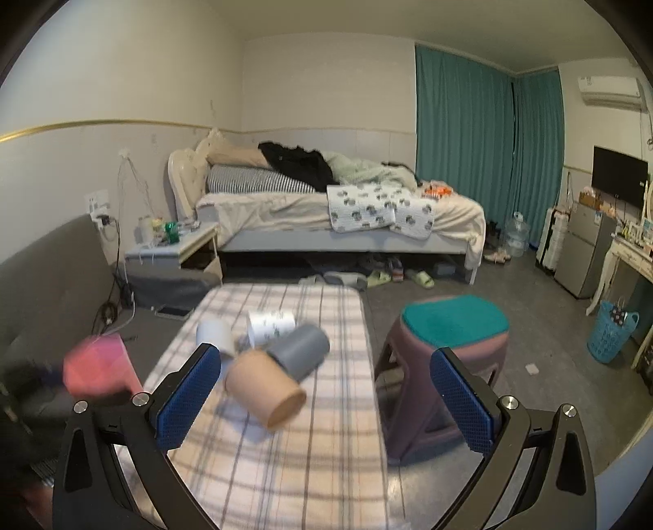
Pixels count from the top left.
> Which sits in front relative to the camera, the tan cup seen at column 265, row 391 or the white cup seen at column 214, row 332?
tan cup
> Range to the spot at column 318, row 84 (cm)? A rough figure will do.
231
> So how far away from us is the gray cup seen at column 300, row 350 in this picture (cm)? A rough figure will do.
37
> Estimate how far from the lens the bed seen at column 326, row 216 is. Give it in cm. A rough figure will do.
150
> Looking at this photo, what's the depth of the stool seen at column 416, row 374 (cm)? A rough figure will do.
53
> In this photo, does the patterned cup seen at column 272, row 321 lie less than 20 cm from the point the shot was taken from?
No
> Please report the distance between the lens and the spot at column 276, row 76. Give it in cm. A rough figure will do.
225
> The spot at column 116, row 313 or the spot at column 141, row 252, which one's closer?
spot at column 116, row 313
